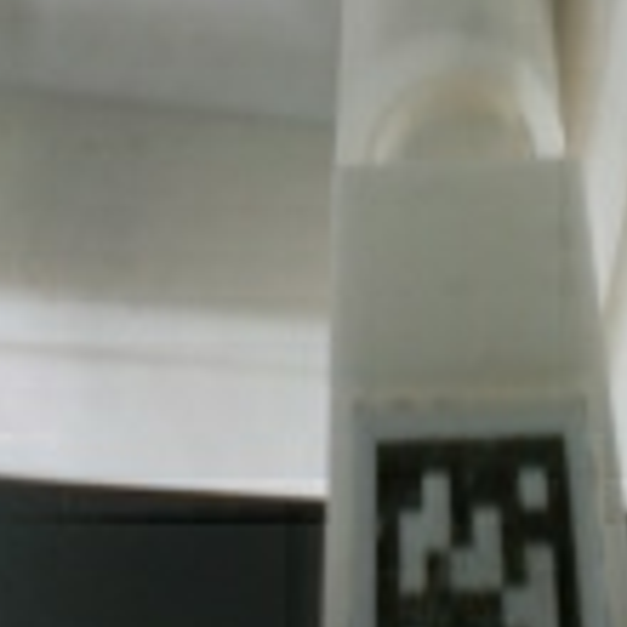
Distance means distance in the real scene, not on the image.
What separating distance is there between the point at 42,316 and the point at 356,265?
0.240ft

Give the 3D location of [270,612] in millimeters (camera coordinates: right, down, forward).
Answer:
(-11, 43, 235)

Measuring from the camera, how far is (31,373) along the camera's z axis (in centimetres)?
15.1

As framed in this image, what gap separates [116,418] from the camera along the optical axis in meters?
0.154

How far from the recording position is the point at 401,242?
8.7 centimetres

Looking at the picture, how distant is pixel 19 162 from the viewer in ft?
0.500

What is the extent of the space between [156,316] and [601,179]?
6.8cm

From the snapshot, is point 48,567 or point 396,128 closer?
point 396,128

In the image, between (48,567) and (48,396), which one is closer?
(48,396)

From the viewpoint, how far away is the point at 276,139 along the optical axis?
6.07 inches

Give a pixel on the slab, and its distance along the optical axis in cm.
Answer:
(128,213), 14.8 cm

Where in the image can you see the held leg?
(475, 413)

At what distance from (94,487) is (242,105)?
8.2 centimetres

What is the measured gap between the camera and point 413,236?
0.087m

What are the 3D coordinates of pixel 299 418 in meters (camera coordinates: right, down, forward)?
(-0.002, 0.010, 0.151)

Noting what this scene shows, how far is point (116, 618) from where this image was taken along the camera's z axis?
9.47 inches

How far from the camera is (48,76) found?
15.6cm

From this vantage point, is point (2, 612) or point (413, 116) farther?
point (2, 612)

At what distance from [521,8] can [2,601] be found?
172 mm
